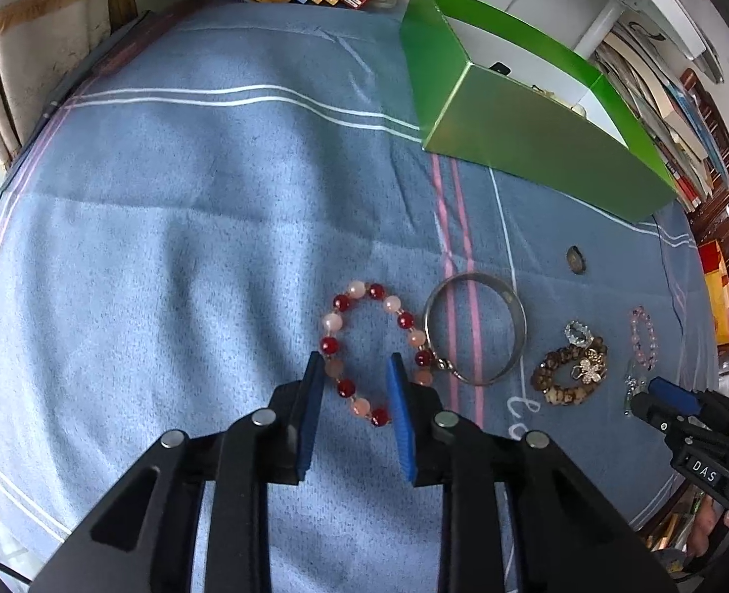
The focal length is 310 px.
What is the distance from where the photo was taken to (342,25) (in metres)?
0.216

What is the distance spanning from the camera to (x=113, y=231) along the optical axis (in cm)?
12.2

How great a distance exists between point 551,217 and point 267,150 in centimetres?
20.1

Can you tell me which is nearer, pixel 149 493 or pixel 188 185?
pixel 149 493

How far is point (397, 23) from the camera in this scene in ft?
0.776

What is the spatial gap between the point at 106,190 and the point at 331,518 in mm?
216

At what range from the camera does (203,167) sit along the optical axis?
0.144 m

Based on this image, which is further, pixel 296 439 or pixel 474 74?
pixel 474 74

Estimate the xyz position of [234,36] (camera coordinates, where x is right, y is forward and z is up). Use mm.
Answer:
(-119, 186, 241)

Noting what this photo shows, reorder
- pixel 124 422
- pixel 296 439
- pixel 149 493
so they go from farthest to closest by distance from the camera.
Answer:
pixel 124 422 → pixel 296 439 → pixel 149 493

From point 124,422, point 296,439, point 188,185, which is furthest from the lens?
point 188,185

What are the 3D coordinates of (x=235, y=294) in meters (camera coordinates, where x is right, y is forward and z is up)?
(-0.058, 0.129, 0.001)

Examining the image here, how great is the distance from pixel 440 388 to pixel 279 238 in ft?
0.346

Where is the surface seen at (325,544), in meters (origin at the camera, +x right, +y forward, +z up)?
(-0.016, 0.104, -0.113)

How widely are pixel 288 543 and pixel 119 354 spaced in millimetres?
116

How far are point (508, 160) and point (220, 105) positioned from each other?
20.0 cm

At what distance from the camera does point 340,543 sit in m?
0.106

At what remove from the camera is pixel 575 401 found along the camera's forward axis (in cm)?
14.5

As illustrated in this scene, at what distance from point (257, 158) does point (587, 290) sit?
9.38 inches

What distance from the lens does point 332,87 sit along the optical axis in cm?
18.3

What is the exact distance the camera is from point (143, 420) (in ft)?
0.335

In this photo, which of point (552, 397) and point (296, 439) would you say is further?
point (552, 397)

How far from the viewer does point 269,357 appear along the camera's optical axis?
125 millimetres
